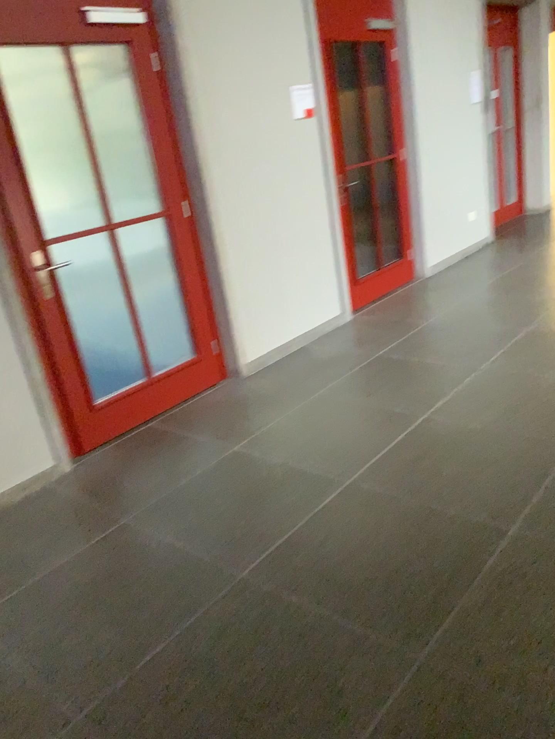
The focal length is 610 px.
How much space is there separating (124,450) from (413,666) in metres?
2.02

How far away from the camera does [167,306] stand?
368cm

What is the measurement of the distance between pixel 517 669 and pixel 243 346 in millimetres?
2717

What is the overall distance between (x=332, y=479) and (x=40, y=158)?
2034mm

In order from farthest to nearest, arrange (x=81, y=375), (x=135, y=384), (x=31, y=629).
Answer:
(x=135, y=384) → (x=81, y=375) → (x=31, y=629)

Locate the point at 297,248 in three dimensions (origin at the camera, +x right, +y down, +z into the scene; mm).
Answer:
(155, -813, 4398)

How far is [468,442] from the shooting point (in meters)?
2.79

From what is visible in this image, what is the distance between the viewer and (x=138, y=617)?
2.04 meters

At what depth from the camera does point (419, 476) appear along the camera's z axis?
2594mm

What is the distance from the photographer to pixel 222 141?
3.72m

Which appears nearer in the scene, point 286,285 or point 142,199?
point 142,199

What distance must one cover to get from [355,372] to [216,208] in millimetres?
1323

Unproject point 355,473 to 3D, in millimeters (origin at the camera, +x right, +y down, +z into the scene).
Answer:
(349, 493, 2697)

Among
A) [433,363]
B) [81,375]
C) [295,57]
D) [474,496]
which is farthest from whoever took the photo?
[295,57]

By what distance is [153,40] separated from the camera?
322 centimetres

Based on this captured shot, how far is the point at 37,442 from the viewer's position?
299 centimetres

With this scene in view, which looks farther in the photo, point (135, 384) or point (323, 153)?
point (323, 153)

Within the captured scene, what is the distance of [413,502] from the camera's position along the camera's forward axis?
243cm

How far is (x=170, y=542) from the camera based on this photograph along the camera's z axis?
2.41m

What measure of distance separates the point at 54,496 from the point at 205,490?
742 mm

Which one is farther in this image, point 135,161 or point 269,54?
point 269,54

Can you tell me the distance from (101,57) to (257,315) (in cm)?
177

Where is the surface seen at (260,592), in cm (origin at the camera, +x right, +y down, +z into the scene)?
(-5, 78, 207)
